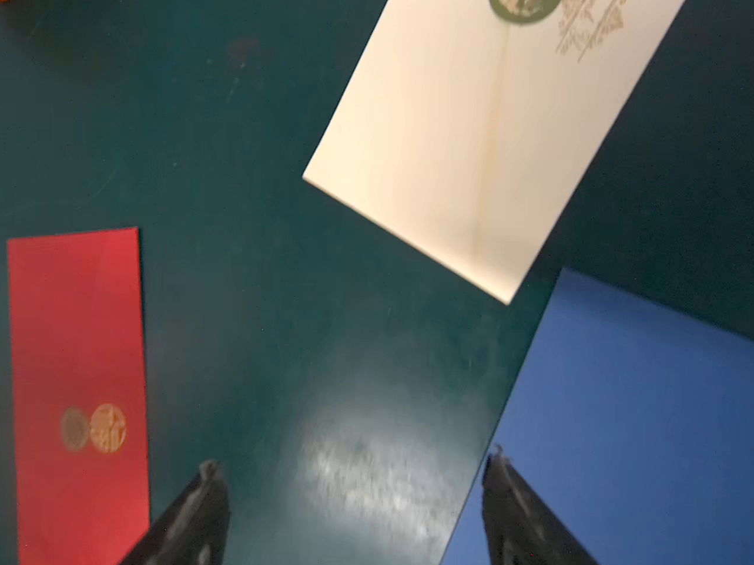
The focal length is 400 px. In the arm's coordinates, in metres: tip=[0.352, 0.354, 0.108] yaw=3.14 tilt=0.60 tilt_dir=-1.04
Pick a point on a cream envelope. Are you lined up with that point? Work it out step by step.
Cream envelope: pixel (493, 117)
Where the gripper would land if it went straight down: (411, 389)
Gap right in the image ≈ 0.035 m
Gap up in the image ≈ 0.112 m
Image right, in the arm's axes = (cos(yaw), sin(yaw)) = (cos(3.14), sin(3.14)) = (-1.000, 0.002)
Image up, in the arm's axes = (-sin(yaw), cos(yaw)) = (-0.002, -1.000)
Move = gap right × image right + gap up × image up = 0.035 × (-1.000, 0.002) + 0.112 × (-0.002, -1.000) = (-0.035, -0.112) m
New position = tip + move = (0.352, 0.354) + (-0.035, -0.112) = (0.317, 0.242) m
Distance to move = √((-0.035)² + (-0.112)²) = 0.117 m
Lined up (within 0.02 m)? 0.117 ≥ 0.02, so no
